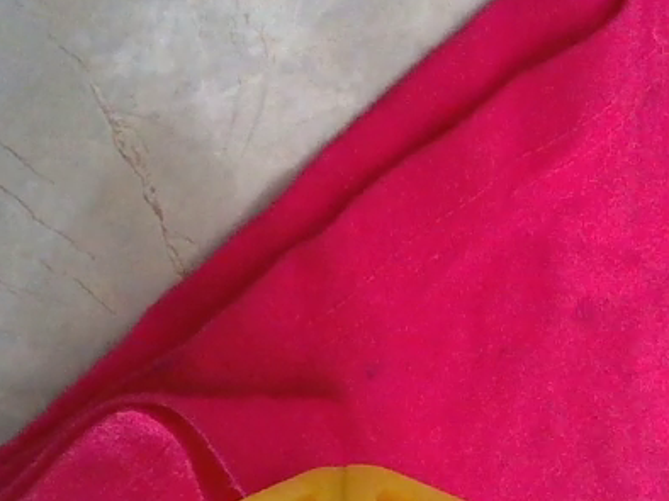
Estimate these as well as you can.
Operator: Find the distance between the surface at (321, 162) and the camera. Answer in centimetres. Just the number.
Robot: 10.9
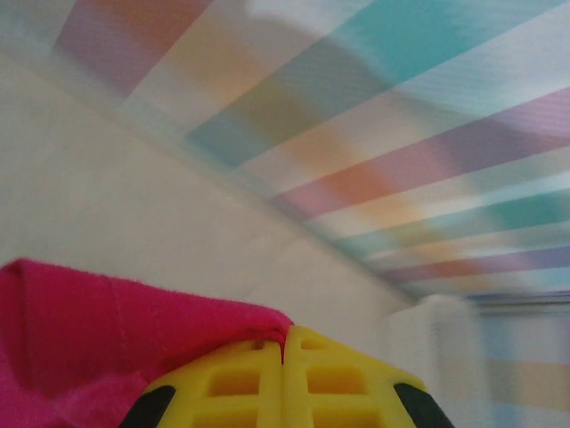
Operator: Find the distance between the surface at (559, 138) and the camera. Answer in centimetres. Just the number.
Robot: 37.5
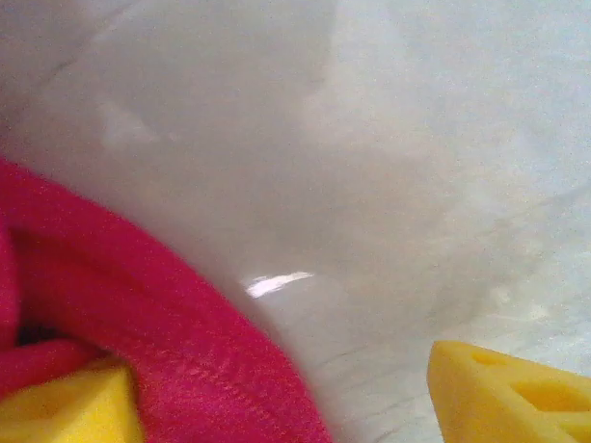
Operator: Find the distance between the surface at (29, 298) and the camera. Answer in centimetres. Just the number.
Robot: 7.2
